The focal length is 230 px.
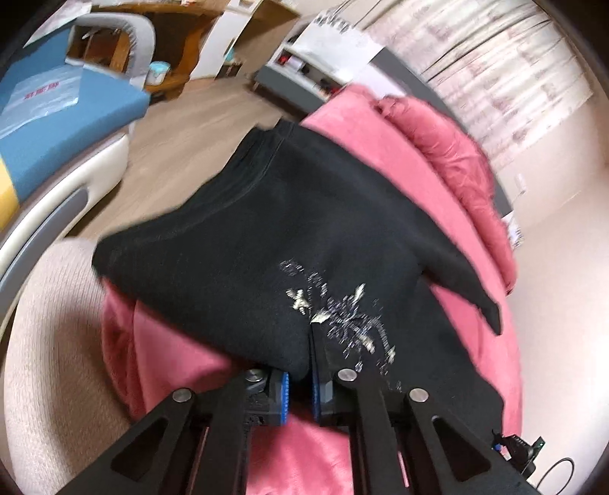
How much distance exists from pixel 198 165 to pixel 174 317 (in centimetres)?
92.7

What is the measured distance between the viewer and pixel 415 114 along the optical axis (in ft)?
2.809

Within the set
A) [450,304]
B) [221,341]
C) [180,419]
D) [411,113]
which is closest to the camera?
[180,419]

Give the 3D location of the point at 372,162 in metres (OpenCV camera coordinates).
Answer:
(0.158, -0.224, 0.454)

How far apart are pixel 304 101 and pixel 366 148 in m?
1.179

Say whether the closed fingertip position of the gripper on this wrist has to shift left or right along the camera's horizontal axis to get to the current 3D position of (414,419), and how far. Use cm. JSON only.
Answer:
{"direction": "right", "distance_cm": 3.4}

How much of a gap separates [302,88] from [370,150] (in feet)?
3.927

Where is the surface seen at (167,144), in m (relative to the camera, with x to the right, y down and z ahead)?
(-0.565, -0.518, 0.786)

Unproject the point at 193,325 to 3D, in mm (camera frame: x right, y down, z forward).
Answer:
(-53, 30, 105)

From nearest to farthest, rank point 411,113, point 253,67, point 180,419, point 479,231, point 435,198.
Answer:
1. point 180,419
2. point 435,198
3. point 411,113
4. point 479,231
5. point 253,67

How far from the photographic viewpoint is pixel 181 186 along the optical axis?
754 mm

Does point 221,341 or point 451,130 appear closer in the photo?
point 221,341

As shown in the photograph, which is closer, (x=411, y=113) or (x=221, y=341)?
(x=221, y=341)

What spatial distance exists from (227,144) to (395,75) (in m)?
1.347

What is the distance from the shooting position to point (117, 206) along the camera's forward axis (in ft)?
1.852

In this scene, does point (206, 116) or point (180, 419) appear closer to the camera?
point (180, 419)

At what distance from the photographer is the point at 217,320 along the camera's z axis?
10.6 cm

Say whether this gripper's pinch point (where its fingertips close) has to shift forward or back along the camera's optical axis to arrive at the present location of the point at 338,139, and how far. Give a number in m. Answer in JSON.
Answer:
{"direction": "forward", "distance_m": 0.288}

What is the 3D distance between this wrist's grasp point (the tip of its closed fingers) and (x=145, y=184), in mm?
828

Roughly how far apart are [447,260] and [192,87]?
5.212ft

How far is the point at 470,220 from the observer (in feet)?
3.479

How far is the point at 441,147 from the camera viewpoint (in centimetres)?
91.9

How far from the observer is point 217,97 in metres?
1.129

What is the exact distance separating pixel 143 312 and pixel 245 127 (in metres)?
1.330

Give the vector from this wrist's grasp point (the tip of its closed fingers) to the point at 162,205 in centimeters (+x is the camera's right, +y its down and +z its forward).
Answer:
(-46.4, -23.9, 54.5)

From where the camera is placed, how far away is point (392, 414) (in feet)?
0.197

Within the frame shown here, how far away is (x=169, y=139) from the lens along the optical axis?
0.802 m
